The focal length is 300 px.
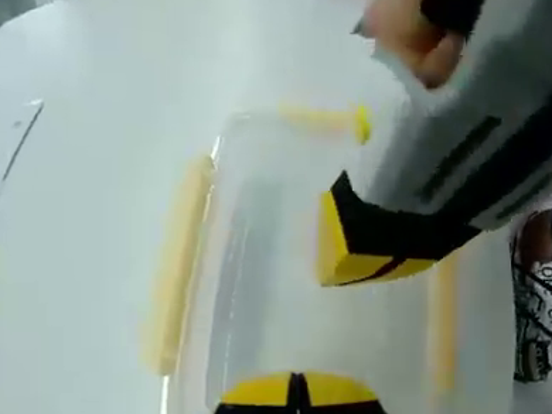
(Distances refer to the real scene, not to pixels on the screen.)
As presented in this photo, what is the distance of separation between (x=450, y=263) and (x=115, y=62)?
453 mm

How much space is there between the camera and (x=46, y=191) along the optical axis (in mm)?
240

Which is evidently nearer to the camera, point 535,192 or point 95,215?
point 535,192

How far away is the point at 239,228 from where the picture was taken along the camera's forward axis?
227 mm

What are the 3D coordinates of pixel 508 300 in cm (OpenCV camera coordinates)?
(21.6, 8.2, 20.5)

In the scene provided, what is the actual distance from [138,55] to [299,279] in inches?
13.71

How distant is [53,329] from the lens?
18.2 cm

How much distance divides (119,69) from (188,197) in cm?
23.3

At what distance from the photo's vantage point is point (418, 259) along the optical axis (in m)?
0.10

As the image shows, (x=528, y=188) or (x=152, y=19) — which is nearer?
(x=528, y=188)

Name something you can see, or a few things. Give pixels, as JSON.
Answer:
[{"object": "clear plastic storage box", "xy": [306, 307]}]

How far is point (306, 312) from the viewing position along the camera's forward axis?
20.0 cm

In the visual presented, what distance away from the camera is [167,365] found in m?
0.18

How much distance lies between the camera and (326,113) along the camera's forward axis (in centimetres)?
28.4

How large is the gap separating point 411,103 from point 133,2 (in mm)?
616

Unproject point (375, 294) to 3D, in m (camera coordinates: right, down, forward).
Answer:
(0.074, 0.065, 0.207)

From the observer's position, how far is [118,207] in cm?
23.3

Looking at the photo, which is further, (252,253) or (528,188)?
(252,253)
